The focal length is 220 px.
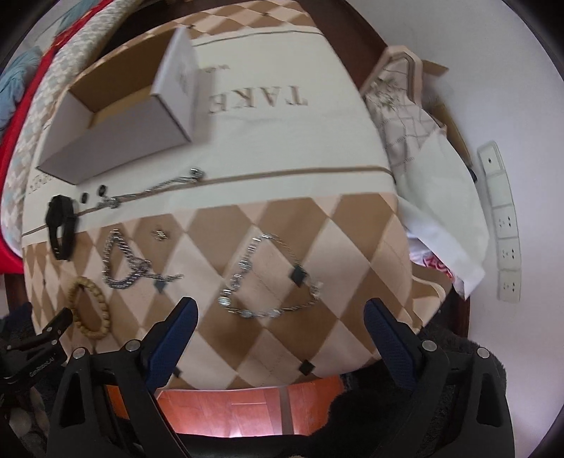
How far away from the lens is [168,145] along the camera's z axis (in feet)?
0.556

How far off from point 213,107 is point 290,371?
25.6 centimetres

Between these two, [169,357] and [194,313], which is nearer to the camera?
[169,357]

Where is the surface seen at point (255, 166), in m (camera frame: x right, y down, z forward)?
(-0.021, -0.061, 0.175)

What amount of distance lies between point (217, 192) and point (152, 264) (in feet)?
0.282

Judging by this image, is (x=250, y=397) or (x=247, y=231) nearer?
(x=247, y=231)

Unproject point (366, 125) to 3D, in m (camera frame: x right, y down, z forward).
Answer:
(0.085, -0.112, 0.180)

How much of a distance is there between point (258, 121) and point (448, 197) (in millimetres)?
492

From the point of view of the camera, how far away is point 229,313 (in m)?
0.165

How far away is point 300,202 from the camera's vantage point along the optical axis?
0.172 metres

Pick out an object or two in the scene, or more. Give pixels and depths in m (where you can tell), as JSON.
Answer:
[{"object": "thin silver chain bracelet", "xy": [268, 278]}, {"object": "table", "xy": [289, 148], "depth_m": 0.176}]

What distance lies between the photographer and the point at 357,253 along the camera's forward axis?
0.553ft

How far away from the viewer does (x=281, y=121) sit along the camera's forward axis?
17.8 cm

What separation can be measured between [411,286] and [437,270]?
116 millimetres

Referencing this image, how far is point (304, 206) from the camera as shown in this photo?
6.77 inches

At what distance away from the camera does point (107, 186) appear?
0.173 m

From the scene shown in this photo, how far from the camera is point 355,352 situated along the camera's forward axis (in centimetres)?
16.2

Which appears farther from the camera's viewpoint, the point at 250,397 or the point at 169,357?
the point at 250,397
